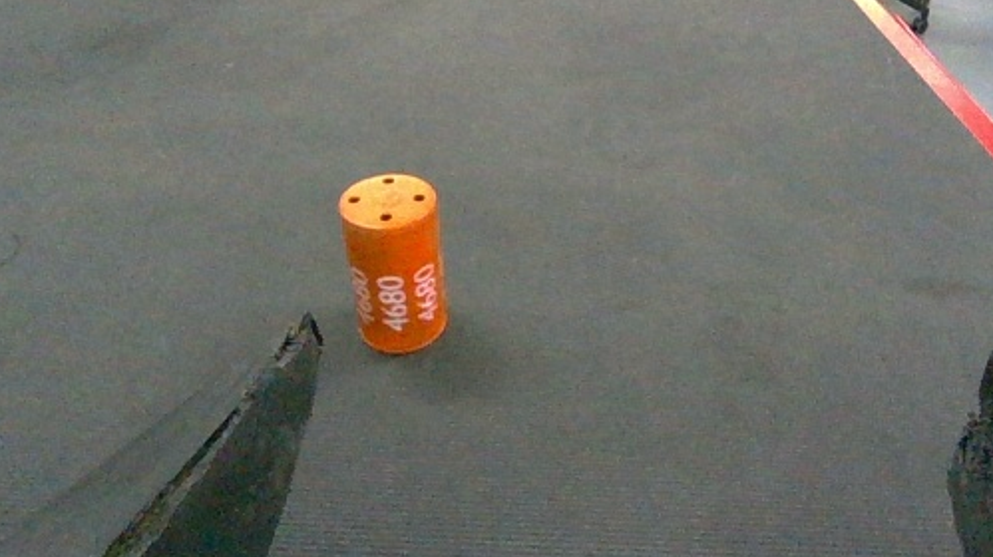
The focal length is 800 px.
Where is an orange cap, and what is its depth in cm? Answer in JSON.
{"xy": [395, 267], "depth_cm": 37.3}
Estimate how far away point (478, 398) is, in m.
0.381
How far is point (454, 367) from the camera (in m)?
0.397
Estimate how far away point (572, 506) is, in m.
0.336
